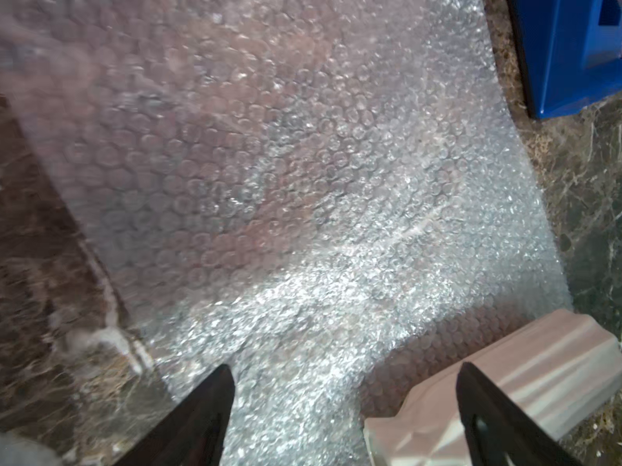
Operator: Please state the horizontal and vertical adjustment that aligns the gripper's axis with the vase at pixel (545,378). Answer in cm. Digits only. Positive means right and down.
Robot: (12.9, 6.9)
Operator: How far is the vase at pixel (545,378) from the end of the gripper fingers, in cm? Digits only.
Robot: 15.4
